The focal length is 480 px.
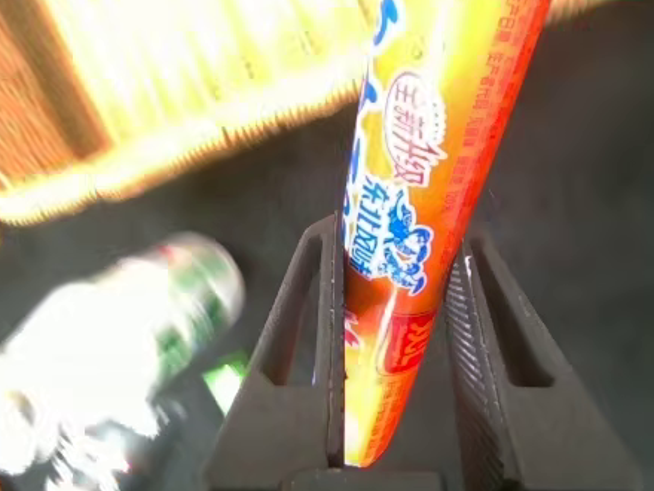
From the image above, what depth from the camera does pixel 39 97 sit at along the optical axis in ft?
0.895

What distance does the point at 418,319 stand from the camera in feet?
0.376

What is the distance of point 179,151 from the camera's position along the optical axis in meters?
0.198

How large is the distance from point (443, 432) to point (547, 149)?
6.72 inches

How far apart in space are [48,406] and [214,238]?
131 millimetres

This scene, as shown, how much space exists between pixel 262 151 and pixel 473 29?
0.194 meters

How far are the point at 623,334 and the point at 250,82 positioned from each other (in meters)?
0.228

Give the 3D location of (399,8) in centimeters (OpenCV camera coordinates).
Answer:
(1.2, -3.9, 7.9)

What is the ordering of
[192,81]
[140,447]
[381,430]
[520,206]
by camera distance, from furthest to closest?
[140,447] > [192,81] > [520,206] > [381,430]

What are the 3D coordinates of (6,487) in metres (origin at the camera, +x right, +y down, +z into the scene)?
(-0.257, 0.195, 0.396)

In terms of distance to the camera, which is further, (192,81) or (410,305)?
(192,81)

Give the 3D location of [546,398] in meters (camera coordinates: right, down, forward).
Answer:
(0.036, 0.025, 0.075)

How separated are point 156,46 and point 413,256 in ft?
0.703

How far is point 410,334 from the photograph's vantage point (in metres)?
0.118

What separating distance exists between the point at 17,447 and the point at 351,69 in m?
0.172

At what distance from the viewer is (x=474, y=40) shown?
0.075m

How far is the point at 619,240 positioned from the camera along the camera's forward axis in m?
0.223

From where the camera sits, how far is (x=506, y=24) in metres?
0.074

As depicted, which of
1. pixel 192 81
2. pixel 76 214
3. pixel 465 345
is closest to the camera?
pixel 465 345

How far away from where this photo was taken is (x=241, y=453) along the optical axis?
0.070 meters

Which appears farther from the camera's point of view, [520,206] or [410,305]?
[520,206]

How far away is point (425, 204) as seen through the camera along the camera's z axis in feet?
0.307

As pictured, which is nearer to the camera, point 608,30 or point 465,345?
point 465,345
